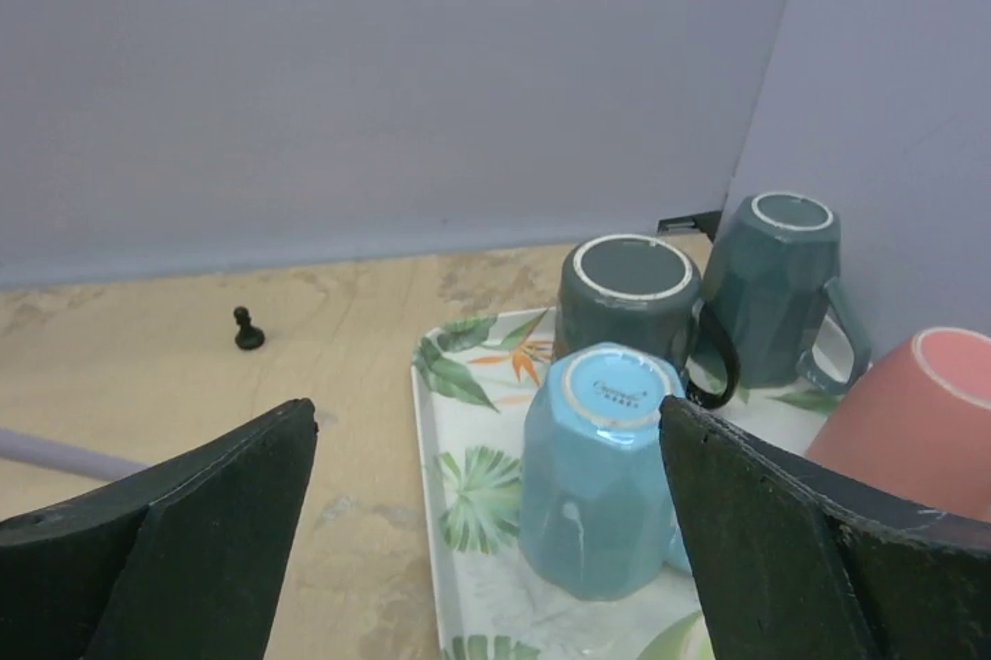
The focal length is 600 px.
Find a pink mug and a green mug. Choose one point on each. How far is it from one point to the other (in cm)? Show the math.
Pink mug: at (933, 432), depth ~ 26.6 cm
Green mug: at (775, 289), depth ~ 35.7 cm
Offset in the image plane ~ 7.7 cm
Depth offset = 35.7 - 26.6 = 9.1 cm
Straight-line distance = sqrt(offset in the image plane**2 + depth offset**2) = sqrt(7.7**2 + 9.1**2) = 11.9 cm
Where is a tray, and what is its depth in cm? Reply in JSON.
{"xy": [512, 618], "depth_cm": 29.0}
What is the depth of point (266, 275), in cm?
50.9
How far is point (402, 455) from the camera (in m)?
0.370
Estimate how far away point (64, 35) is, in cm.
41.4
